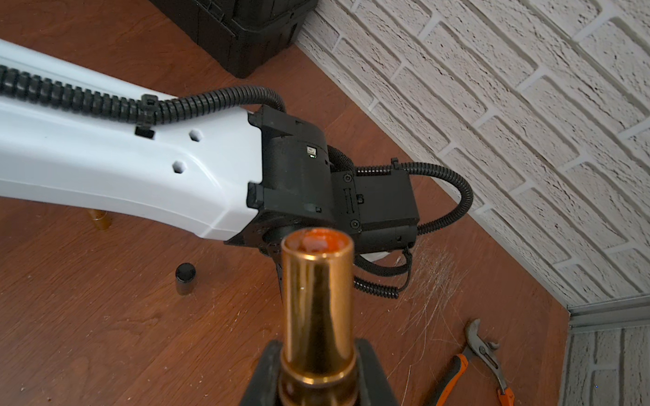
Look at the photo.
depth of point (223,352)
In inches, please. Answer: It's roughly 15.3 inches from the lens.
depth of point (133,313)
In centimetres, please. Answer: Estimated at 36.9 centimetres.
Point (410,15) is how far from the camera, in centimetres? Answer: The depth is 51.8 centimetres.
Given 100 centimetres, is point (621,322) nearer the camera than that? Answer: yes
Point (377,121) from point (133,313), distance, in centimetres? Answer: I get 54.2 centimetres.
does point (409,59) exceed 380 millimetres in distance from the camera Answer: yes
